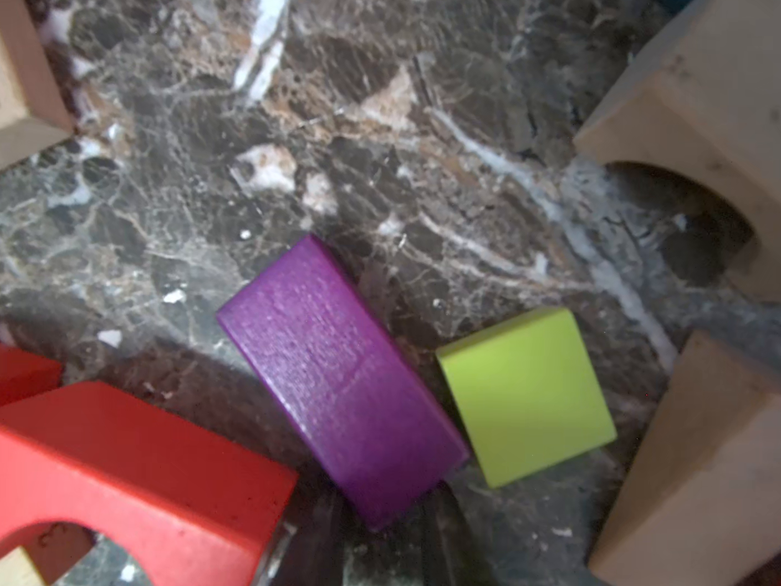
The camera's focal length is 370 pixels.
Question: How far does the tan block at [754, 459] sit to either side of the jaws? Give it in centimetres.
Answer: Right 7.7 cm.

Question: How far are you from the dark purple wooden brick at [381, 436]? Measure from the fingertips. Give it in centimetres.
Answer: 2.3 cm.

